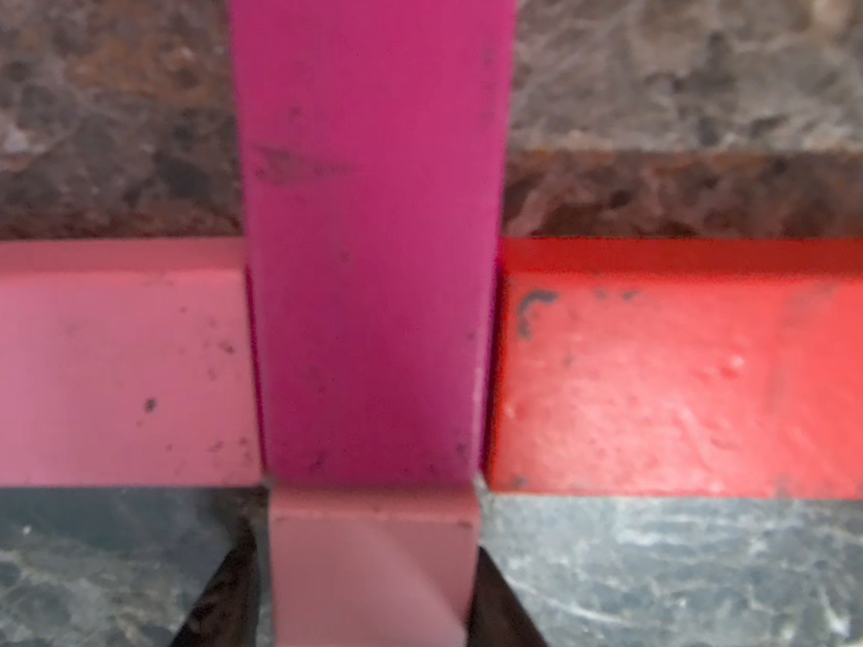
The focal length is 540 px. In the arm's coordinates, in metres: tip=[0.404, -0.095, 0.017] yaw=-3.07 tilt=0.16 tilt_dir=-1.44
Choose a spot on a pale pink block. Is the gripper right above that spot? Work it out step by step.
Pale pink block: pixel (371, 637)
Going straight down, the gripper lands at: (353, 575)
Gap right in the image ≈ 0.002 m
Gap up in the image ≈ 0.005 m (as if seen from straight overhead; perspective puts the point's pixel below the landing spot)
Image right, in the arm's axes = (cos(yaw), sin(yaw)) = (cos(-3.07), sin(-3.07)) = (-0.997, -0.072)
Image up, in the arm's axes = (-sin(yaw), cos(yaw)) = (0.072, -0.997)
Move = gap right * image right + gap up * image up = 0.002 * (-0.997, -0.072) + 0.005 * (0.072, -0.997) = (-0.002, -0.005) m
New position = tip + move = (0.404, -0.095) + (-0.002, -0.005) = (0.402, -0.100) m
Distance to move = sqrt((-0.002)^2 + (-0.005)^2) = 0.005 m
Lined up (within 0.02 m)? 0.005 < 0.02, so yes
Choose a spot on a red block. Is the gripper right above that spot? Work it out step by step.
Red block: pixel (744, 379)
Going straight down, the gripper lands at: (353, 575)
Gap right in the image ≈ 0.048 m
Gap up in the image ≈ 0.045 m
Image right, in the arm's axes = (cos(yaw), sin(yaw)) = (cos(-3.07), sin(-3.07)) = (-0.997, -0.072)
Image up, in the arm's axes = (-sin(yaw), cos(yaw)) = (0.072, -0.997)
Move = gap right * image right + gap up * image up = 0.048 * (-0.997, -0.072) + 0.045 * (0.072, -0.997) = (-0.045, -0.048) m
New position = tip + move = (0.404, -0.095) + (-0.045, -0.048) = (0.359, -0.143) m
Distance to move = sqrt((-0.045)^2 + (-0.048)^2) = 0.066 m
Lined up (within 0.02 m)? 0.066 >= 0.02, so no
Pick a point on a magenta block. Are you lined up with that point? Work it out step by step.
Magenta block: pixel (371, 205)
Going straight down, the gripper lands at: (353, 575)
Gap right in the image ≈ 0.003 m
Gap up in the image ≈ 0.065 m
Image right, in the arm's axes = (cos(yaw), sin(yaw)) = (cos(-3.07), sin(-3.07)) = (-0.997, -0.072)
Image up, in the arm's axes = (-sin(yaw), cos(yaw)) = (0.072, -0.997)
Move = gap right * image right + gap up * image up = 0.003 * (-0.997, -0.072) + 0.065 * (0.072, -0.997) = (0.002, -0.065) m
New position = tip + move = (0.404, -0.095) + (0.002, -0.065) = (0.406, -0.160) m
Distance to move = sqrt(0.002^2 + (-0.065)^2) = 0.065 m
Lined up (within 0.02 m)? 0.065 >= 0.02, so no
